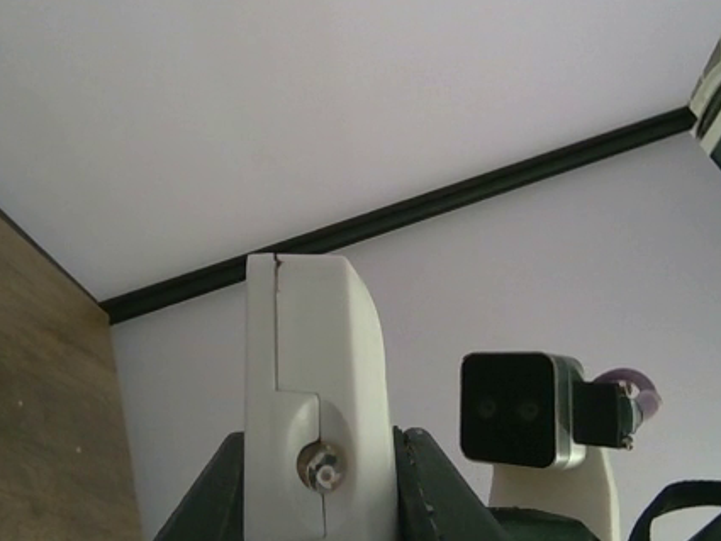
### What is the depth value of point <78, 433>?
A. 247.1 cm
B. 132.2 cm
C. 70.7 cm
C. 70.7 cm

### the depth at point <223, 73>?
A. 187.4 cm
B. 40.1 cm
C. 67.0 cm
D. 112.1 cm
C. 67.0 cm

### Judge whether point <577, 117> lies more than 160 cm away from the camera.
A. No
B. Yes
A. No

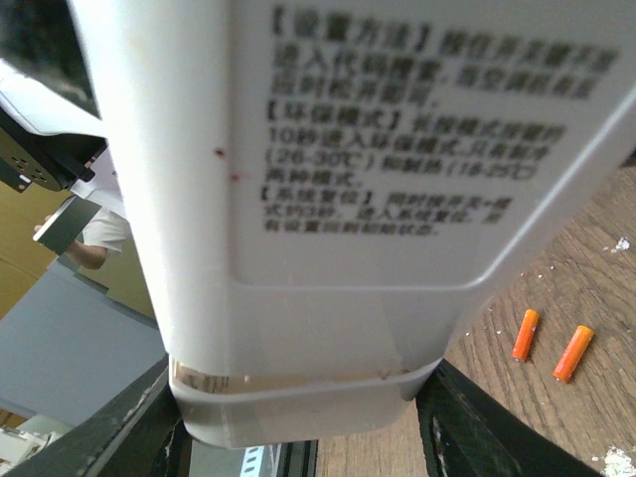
### What is the depth value of point <77, 281>?
A. 639.0 cm
B. 152.1 cm
C. 311.7 cm
D. 1310.0 cm
C. 311.7 cm

### the depth at point <508, 306>?
A. 18.9 cm
B. 10.5 cm
C. 34.3 cm
C. 34.3 cm

### Judge whether point <310, 399> lies more than 10 cm away from the camera.
A. No
B. Yes
A. No

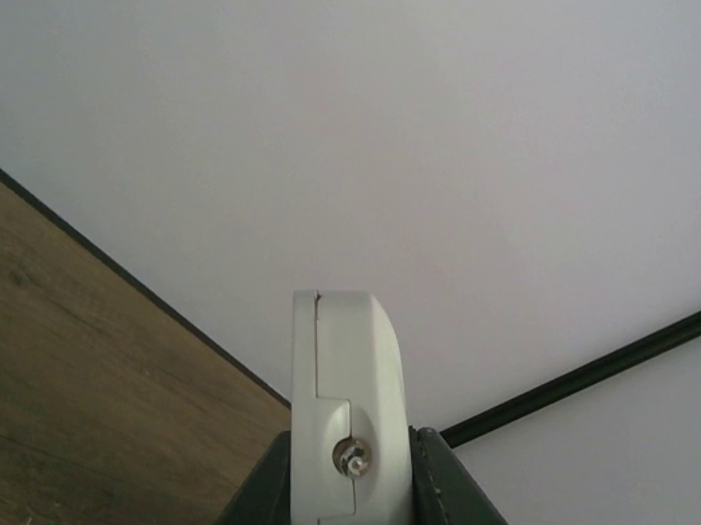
### What is the depth value of point <234, 167>?
A. 30.6 cm
B. 55.9 cm
B. 55.9 cm

### the depth at point <447, 231>?
A. 138.6 cm
B. 282.7 cm
C. 33.3 cm
D. 68.0 cm
D. 68.0 cm

### Judge whether point <509, 79> lies more than 110 cm away from the camera.
A. Yes
B. No
B. No

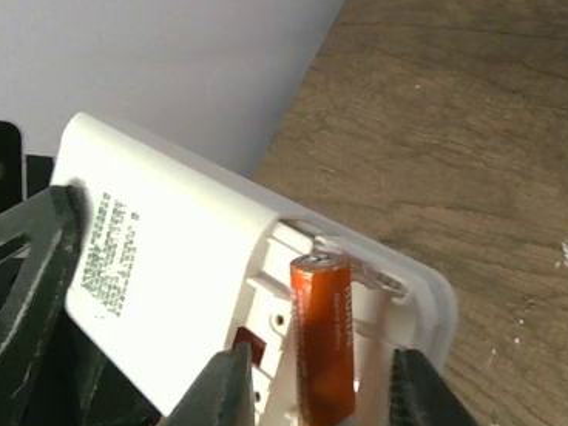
### What is the depth value of point <161, 165>?
A. 14.0 cm
B. 26.6 cm
C. 7.4 cm
A. 14.0 cm

### the depth at point <382, 48>?
A. 55.0 cm
B. 30.9 cm
A. 55.0 cm

### Judge whether point <334, 369> lies more than 6 cm away from the camera.
A. Yes
B. No
A. Yes

